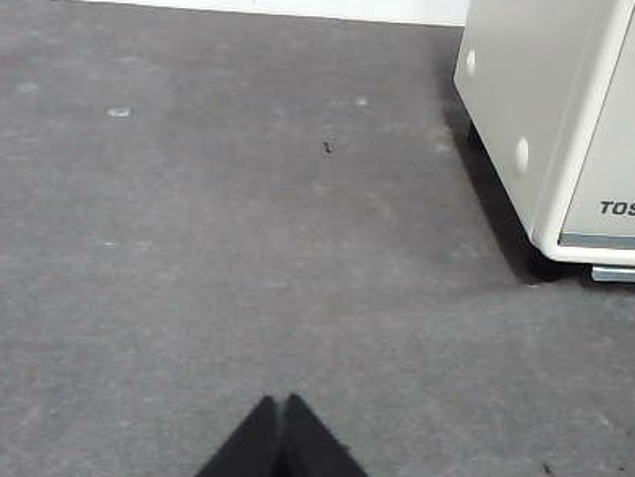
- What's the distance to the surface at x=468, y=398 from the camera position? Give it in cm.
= 30.1
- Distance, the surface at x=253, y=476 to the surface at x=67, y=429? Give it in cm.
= 19.8
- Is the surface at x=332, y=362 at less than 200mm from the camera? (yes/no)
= no
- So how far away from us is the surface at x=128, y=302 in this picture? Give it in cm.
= 33.0
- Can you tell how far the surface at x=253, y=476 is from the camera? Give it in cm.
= 9.3
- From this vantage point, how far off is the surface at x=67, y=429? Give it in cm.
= 26.7
